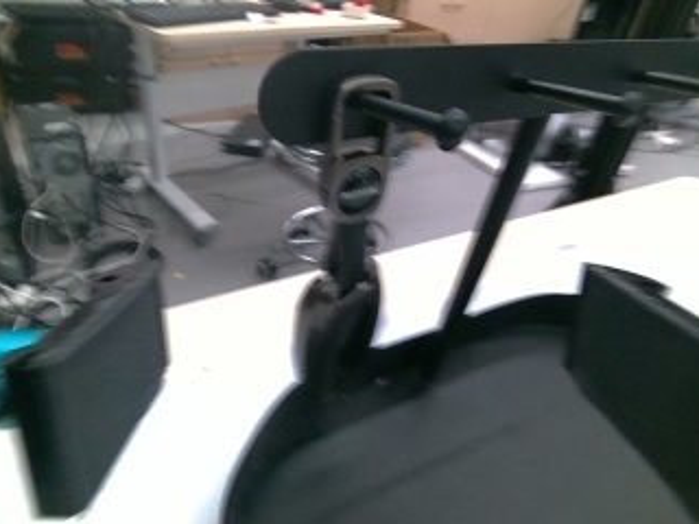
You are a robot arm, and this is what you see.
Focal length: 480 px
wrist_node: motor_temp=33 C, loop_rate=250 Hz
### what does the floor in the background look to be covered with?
grey carpet, by the look of it

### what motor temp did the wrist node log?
33 C

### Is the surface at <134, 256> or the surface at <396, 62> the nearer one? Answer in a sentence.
Of the surface at <134, 256> and the surface at <396, 62>, the lower depth value goes to the surface at <396, 62>.

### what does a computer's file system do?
organizes how files are stored and found

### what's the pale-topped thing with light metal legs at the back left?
It's a desk.

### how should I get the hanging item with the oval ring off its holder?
grip it gently, slide it off the free end

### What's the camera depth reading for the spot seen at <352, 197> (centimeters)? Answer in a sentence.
The camera depth at the spot seen at <352, 197> is 14.1 cm.

